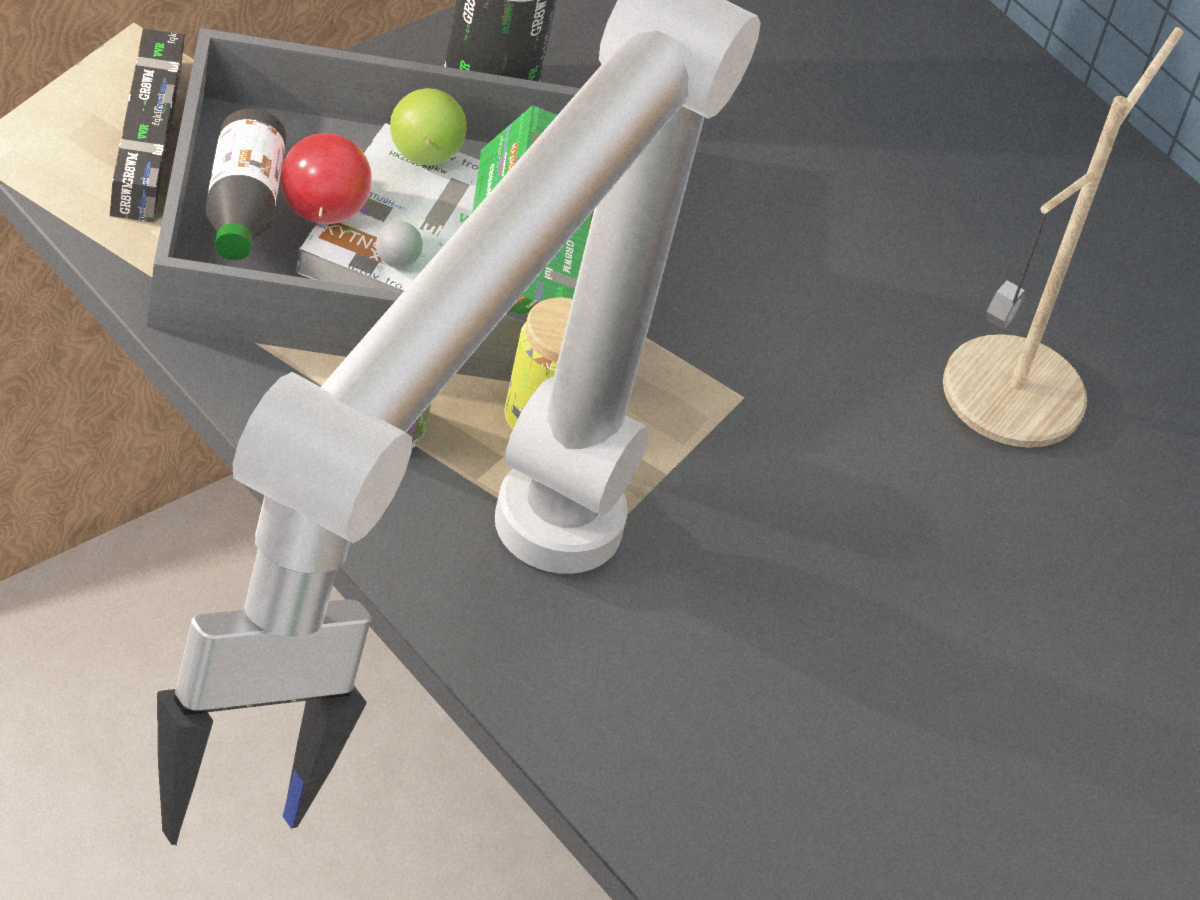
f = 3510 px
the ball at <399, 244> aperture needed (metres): 0.04
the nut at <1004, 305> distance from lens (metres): 2.87
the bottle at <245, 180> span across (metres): 0.06
